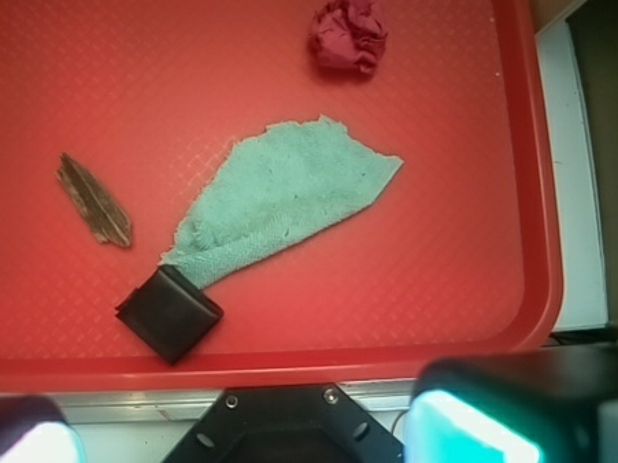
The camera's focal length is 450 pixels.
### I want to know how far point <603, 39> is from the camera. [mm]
316

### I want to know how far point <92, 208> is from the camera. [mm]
261

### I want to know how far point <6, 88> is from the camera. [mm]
271

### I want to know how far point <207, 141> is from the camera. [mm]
286

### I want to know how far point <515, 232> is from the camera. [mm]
313

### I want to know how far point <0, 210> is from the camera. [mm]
260

